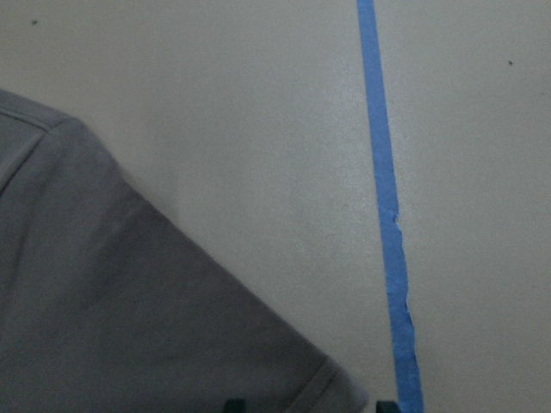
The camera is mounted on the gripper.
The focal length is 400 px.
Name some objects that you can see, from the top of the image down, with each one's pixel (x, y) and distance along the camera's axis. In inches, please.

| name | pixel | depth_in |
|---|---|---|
| gray cloth | [106, 305] | 7.4 |
| blue tape strip | [410, 394] | 6.5 |

